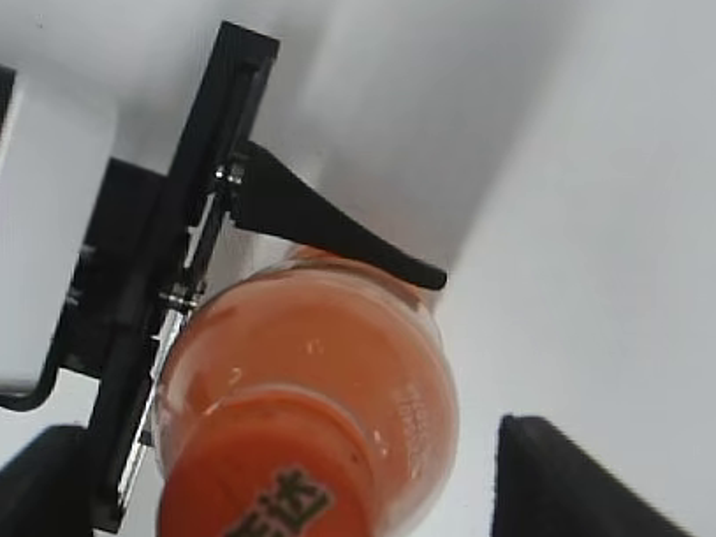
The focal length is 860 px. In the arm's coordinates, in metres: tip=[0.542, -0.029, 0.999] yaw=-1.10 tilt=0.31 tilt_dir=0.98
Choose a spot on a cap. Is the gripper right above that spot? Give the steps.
Cap: at (266, 532)
Spot straight below the gripper: (294, 486)
Error right in the picture ≈ -0.001 m
Error up in the picture ≈ -0.003 m
Picture right, in the arm's axes = (cos(yaw), sin(yaw)) = (cos(-1.10), sin(-1.10)) = (0.454, -0.891)
Picture up, in the arm's axes = (-sin(yaw), cos(yaw)) = (0.891, 0.454)
Move = error right × picture right + error up × picture up = -0.001 × (0.454, -0.891) + (-0.003) × (0.891, 0.454) = (-0.003, 0.000) m
Target = tip + move = (0.542, -0.029) + (-0.003, 0.000) = (0.539, -0.029) m
Length of the move = √((-0.003)² + 0.000²) = 0.003 m
Lined up (within 0.02 m)? 0.003 < 0.02, so yes
